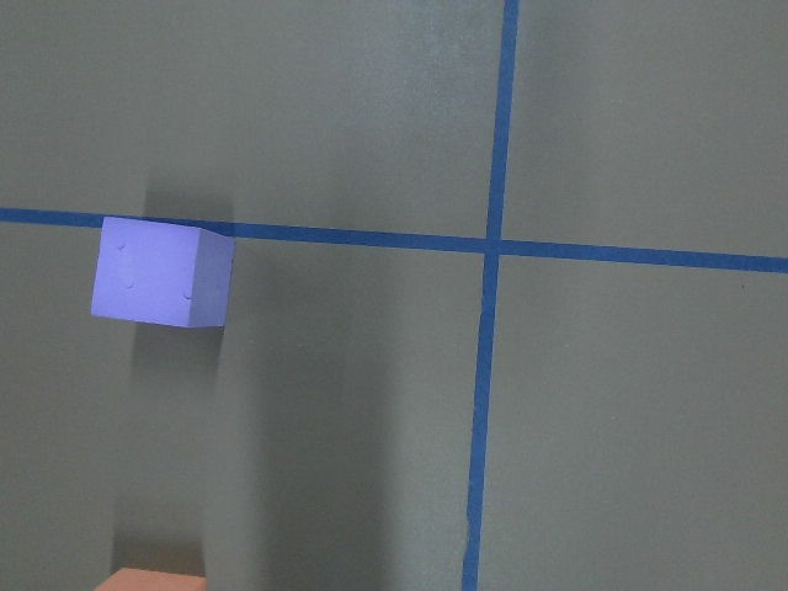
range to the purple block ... 0.340 m
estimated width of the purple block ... 0.080 m
